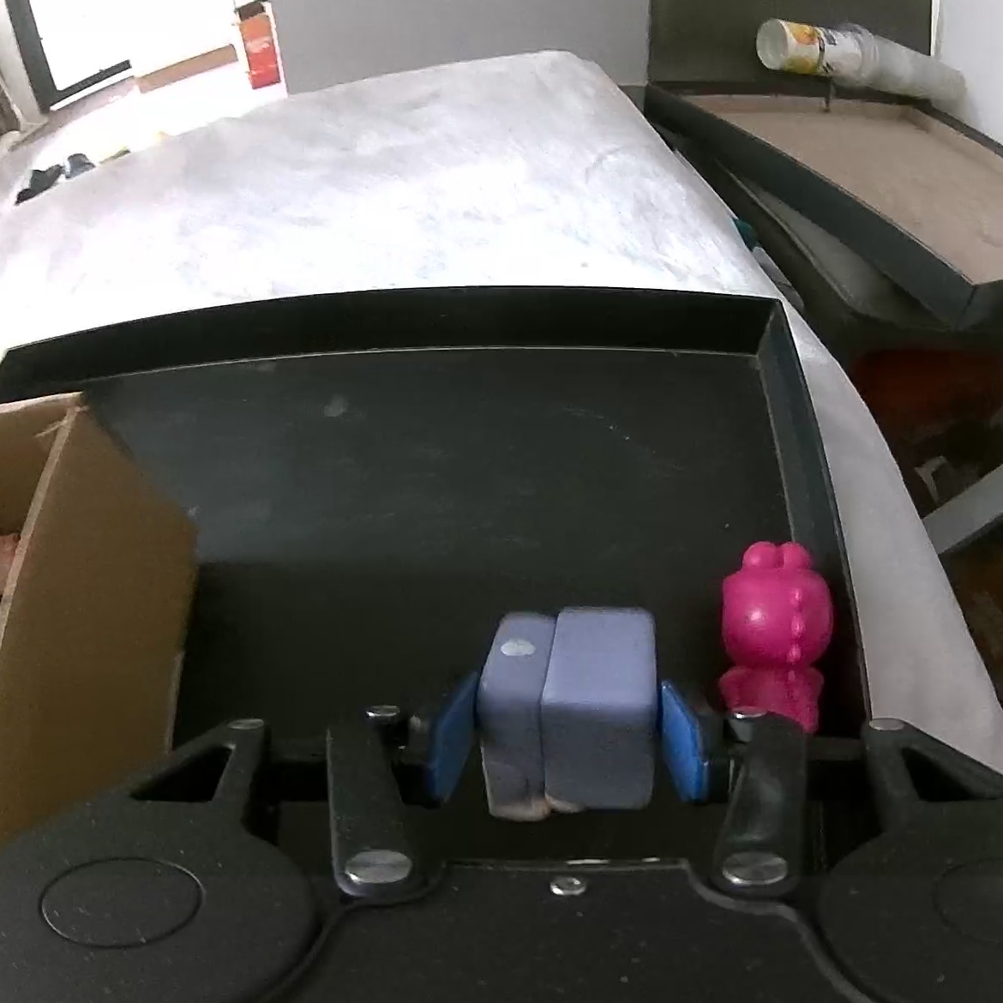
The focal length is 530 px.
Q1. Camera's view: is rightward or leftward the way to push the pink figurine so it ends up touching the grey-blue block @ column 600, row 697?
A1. Leftward

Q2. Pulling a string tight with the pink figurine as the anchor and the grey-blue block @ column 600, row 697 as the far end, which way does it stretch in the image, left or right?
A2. Left

